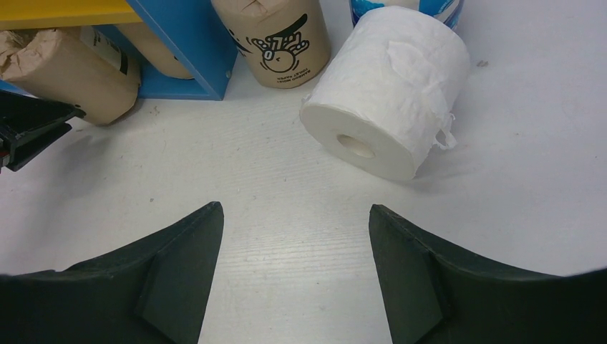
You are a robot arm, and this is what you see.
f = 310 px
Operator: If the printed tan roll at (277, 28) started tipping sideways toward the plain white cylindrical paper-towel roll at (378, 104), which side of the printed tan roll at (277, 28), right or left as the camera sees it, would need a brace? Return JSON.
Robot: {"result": "right"}
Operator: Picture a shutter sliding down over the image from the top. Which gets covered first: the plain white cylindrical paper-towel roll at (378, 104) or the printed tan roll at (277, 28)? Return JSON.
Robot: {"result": "the printed tan roll"}
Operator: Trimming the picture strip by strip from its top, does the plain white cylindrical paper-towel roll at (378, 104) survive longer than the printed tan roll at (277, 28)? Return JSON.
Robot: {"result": "yes"}
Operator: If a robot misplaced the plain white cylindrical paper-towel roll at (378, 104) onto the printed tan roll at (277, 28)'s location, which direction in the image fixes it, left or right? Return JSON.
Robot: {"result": "right"}
